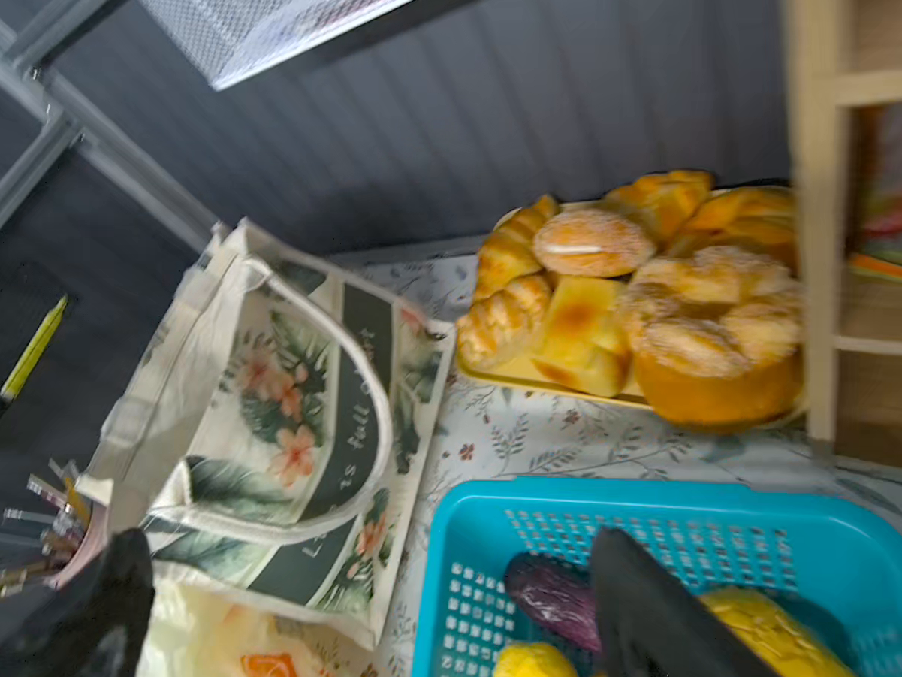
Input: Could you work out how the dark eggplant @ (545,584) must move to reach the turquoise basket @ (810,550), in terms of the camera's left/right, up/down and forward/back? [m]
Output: 0.119 m to the right, 0.068 m up, 0.085 m back
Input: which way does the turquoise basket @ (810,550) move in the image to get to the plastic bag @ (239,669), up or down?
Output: down
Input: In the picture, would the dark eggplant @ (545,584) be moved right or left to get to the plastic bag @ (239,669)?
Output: left
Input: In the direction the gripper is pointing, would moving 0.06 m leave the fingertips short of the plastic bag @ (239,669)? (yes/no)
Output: yes
